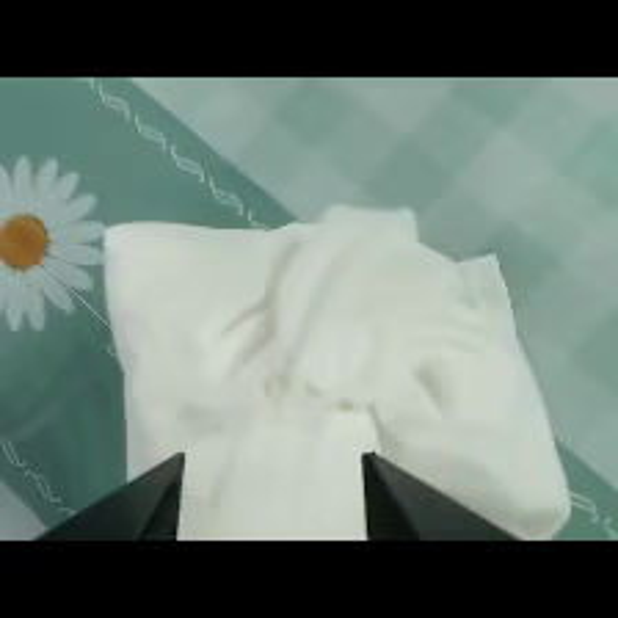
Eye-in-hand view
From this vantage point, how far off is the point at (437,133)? 38.9cm
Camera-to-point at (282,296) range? 35.8cm
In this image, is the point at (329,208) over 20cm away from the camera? yes
